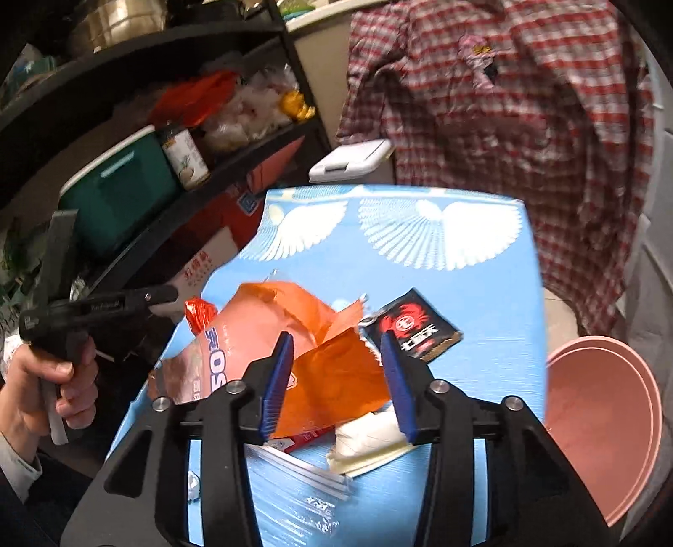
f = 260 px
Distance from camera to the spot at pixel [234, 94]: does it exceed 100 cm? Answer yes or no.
no
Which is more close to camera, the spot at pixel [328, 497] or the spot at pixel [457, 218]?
Should be the spot at pixel [328, 497].
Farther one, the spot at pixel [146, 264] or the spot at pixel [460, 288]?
The spot at pixel [146, 264] is farther.
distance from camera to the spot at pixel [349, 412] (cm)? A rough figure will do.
Somewhere near 14 cm.
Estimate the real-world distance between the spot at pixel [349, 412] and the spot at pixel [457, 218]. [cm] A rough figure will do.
Straight line: 32 cm.
